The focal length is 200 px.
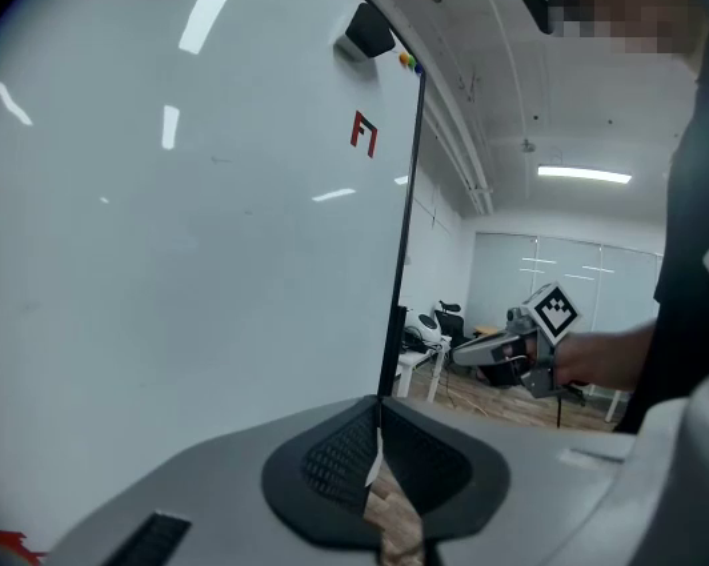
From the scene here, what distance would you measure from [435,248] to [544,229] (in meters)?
2.078

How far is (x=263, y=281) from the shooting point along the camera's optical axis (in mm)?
184

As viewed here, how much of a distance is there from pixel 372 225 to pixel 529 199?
4082 mm

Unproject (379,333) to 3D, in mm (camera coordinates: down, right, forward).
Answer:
(89, 43, 342)

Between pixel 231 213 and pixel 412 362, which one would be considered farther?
pixel 412 362

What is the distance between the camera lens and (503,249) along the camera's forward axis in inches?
116.66

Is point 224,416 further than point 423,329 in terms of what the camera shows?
No

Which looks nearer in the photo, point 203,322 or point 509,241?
point 203,322

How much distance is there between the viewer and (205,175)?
134 millimetres

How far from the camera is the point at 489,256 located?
3.099 metres

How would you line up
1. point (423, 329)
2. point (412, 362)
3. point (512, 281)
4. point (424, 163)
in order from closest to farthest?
point (412, 362)
point (423, 329)
point (424, 163)
point (512, 281)

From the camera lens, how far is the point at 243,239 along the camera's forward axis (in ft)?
0.543

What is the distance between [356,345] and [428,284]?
2.500 m

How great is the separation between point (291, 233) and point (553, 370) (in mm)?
395

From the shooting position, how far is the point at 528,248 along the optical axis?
8.798 feet

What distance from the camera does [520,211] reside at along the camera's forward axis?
277.8 cm

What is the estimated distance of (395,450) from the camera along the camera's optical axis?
0.259 ft

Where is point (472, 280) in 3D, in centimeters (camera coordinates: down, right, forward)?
(-7.2, 210.5, 325.6)

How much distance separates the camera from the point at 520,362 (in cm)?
24.4

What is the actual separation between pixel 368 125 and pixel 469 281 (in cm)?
366.2

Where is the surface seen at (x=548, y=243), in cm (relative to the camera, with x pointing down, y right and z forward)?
(-73.1, 316.2, 246.1)

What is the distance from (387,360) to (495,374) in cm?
19.8

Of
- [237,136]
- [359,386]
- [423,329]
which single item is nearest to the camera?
[237,136]
